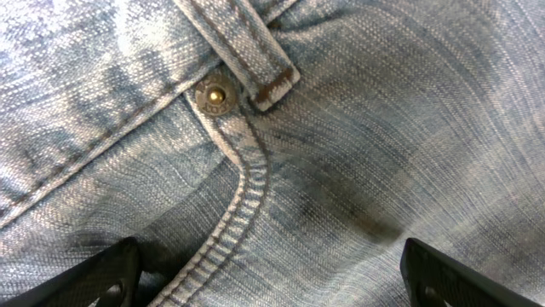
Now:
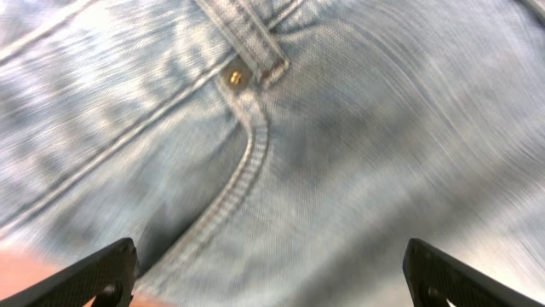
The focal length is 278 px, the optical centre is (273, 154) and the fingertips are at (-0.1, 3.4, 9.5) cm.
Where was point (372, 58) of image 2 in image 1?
[425, 66]
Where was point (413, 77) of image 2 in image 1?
[482, 93]
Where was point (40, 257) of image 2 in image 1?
out of view
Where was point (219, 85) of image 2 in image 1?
[193, 104]
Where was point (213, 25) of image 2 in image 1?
[179, 11]
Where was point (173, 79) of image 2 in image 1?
[121, 96]
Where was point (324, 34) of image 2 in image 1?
[356, 29]
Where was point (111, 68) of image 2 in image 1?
[16, 82]
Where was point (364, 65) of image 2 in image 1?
[412, 76]
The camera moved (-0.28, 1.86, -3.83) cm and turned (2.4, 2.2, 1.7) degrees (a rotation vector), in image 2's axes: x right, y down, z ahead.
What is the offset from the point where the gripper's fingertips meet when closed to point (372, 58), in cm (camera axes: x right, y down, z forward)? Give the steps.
Same point in image 1: (425, 66)
Lens distortion: small
With the camera's turn undone = (425, 66) rotated by (-2.4, -2.2, -1.7) degrees = (407, 76)
Disparity in x = 407 - 372 = 35 px
Pixels from centre = 407 - 273 = 134 px
Depth = (focal length * move right - pixels from centre * move ahead) / disparity = (278 * (-0.28) - 134 * (-3.83)) / 35 = (-77.84 - (-513.22)) / 35 = 435.38 / 35 = 12.4 cm
Right of the camera = (x - centre x) * depth / focal length = (372 - 273) * 12.4 / 278 = 4.4 cm
Down from the camera = (y - centre y) * depth / focal length = (58 - 154) * 12.4 / 278 = -4.3 cm
From the fingertips = (right, down, depth) - fingertips = (4.4, -4.3, 12.4) - (-0.1, 3.4, 9.5) = (4.5, -7.7, 2.9) cm
Is that point where the fingertips would close? no
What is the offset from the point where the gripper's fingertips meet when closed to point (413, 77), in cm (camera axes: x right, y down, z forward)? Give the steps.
Same point in image 1: (482, 93)
Lens distortion: small
With the camera's turn undone = (482, 93) rotated by (-2.4, -2.2, -1.7) degrees = (462, 101)
Disparity in x = 462 - 413 = 49 px
Pixels from centre = 462 - 273 = 189 px
Depth = (focal length * move right - pixels from centre * move ahead) / disparity = (278 * (-0.28) - 189 * (-3.83)) / 49 = (-77.84 - (-723.87)) / 49 = 646.03 / 49 = 13.2 cm
Right of the camera = (x - centre x) * depth / focal length = (413 - 273) * 13.2 / 278 = 6.6 cm
Down from the camera = (y - centre y) * depth / focal length = (77 - 154) * 13.2 / 278 = -3.7 cm
From the fingertips = (right, down, depth) - fingertips = (6.6, -3.7, 13.2) - (-0.1, 3.4, 9.5) = (6.7, -7.1, 3.7) cm
Is that point where the fingertips would close? no
